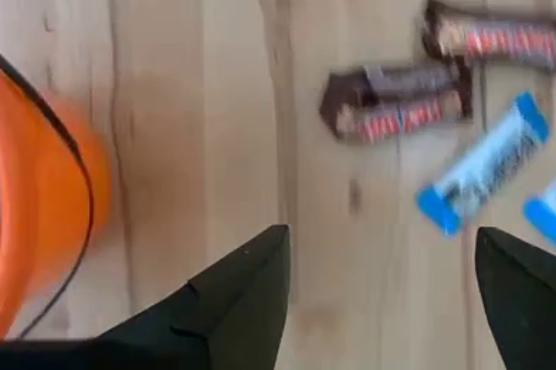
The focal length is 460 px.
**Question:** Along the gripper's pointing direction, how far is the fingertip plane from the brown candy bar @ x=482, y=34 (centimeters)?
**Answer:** 18.2

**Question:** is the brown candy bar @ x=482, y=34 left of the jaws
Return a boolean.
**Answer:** false

